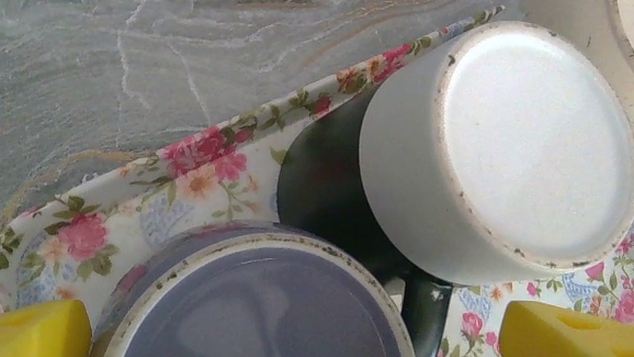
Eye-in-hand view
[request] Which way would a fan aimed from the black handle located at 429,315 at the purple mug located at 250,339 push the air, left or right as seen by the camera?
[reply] left
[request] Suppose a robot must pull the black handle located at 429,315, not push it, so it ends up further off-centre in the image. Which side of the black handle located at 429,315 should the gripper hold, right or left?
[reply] right
